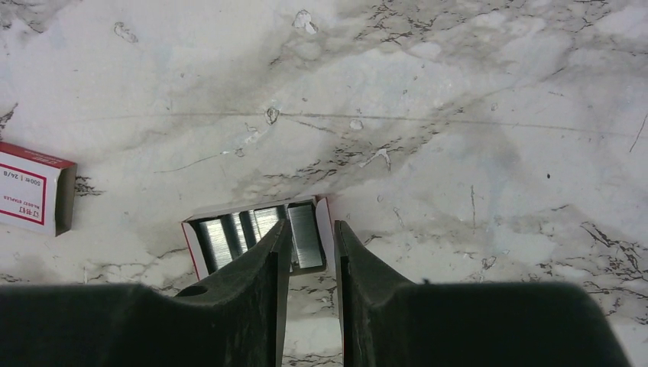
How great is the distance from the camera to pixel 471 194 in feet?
0.55

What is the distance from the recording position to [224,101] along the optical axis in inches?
6.37

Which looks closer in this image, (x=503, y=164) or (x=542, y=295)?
(x=542, y=295)

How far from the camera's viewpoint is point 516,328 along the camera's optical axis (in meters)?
0.03

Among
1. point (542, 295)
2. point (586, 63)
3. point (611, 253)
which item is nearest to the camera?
point (542, 295)

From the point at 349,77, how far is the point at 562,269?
0.15 meters

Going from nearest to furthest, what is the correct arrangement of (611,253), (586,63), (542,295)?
(542,295) → (586,63) → (611,253)

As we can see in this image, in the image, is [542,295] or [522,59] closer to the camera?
[542,295]

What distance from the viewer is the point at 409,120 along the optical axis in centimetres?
16.1

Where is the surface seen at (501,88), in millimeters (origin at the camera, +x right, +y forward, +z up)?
(83, 155, 46)

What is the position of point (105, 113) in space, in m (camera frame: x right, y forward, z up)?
(-0.111, 0.166, 0.036)

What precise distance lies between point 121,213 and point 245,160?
0.251 feet

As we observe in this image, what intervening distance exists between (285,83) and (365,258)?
98 mm

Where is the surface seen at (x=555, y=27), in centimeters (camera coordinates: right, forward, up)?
(10.4, 14.8, 7.1)

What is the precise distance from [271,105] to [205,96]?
0.03 metres

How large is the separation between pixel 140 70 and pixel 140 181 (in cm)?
5.6

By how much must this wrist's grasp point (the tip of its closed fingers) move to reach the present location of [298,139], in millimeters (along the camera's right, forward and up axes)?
(-8, 16, 42)

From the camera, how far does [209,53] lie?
6.17 inches

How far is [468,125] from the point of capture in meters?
0.16

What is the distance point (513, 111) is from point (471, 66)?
0.03m

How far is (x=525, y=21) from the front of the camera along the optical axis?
0.15 metres

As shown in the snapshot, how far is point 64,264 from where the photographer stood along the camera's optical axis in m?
0.19

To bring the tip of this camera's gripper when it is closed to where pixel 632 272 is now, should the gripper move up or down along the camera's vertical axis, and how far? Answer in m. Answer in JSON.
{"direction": "down", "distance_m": 0.028}

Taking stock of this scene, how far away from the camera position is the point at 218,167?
170 millimetres

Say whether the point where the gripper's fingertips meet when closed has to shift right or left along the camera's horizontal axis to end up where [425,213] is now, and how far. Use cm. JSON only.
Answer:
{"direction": "right", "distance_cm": 5.7}

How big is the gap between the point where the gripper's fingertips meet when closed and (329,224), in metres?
0.03
